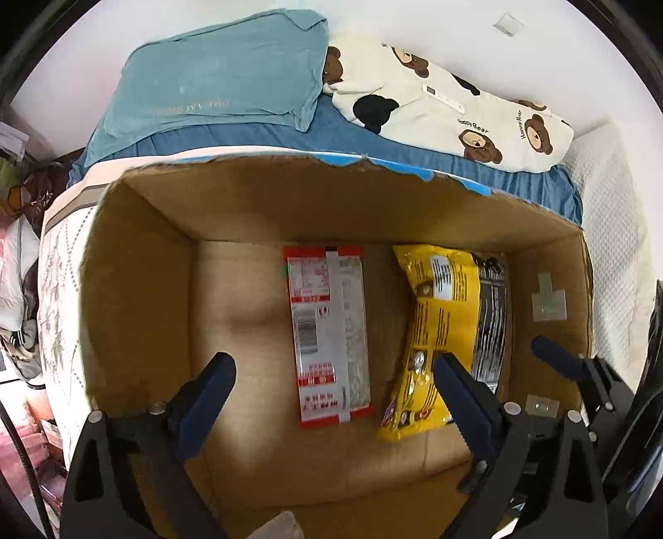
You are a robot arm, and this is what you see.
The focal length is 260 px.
**Question:** Which is closer: the surface at (368, 245), the surface at (250, 237)? Answer in JSON.
**Answer:** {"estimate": "surface at (250, 237)"}

**Question:** Looking at this photo, would you say the surface at (121, 380) is nearer to the camera than the surface at (132, 142)? Answer in JSON.
**Answer:** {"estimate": true}

**Question:** Find the depth of the surface at (211, 99). I need it in centimetres. Answer in JSON.
**Answer:** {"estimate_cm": 47.6}

**Question:** Camera-to-surface at (399, 477) range? I need it in centimetres. Answer in JSON.
**Answer:** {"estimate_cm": 17.3}

**Question:** Range to the surface at (211, 467)? I need it in centimetres. Answer in JSON.
**Answer:** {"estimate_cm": 14.2}

**Question:** How much distance lies between the surface at (399, 477) and the surface at (132, 142), point to point? I need it in centimetres. Answer in JSON.
**Answer:** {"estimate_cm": 85.0}

**Question:** Determine the distance from the surface at (211, 467) to the surface at (368, 245). I need it in centimetres. Answer in JSON.
**Answer:** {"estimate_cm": 21.1}

